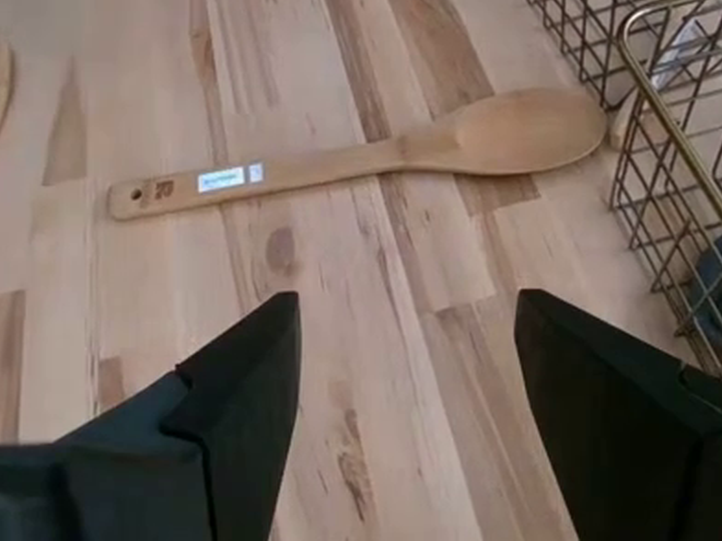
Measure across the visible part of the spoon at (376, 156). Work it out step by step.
True span ≈ 31.2 cm
Opposite edges: (109, 201), (607, 118)
Apparent span = √((607 - 109)² + (201 - 118)²) = 505 px
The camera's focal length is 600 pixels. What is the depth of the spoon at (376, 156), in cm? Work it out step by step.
Distance = focal length × true span / apparent span = 600 × 31.2 / 505 = 37.1 cm
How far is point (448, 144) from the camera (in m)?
0.366
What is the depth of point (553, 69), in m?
0.388
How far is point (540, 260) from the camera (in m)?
0.325
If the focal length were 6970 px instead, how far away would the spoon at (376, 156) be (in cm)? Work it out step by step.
Distance = focal length × true span / apparent span = 6970 × 31.2 / 505 = 430.6 cm
